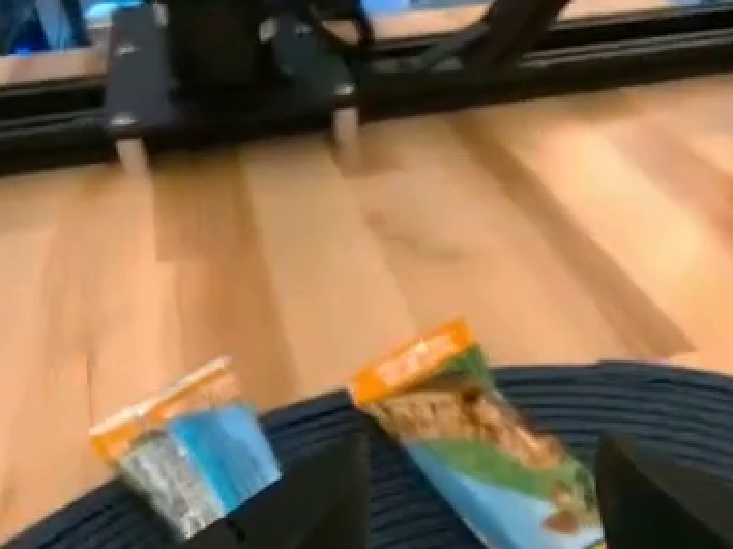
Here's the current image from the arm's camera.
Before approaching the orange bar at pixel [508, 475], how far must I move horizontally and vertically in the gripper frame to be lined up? 1.0 cm to the right, 2.9 cm down.
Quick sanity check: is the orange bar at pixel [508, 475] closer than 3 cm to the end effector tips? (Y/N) N.
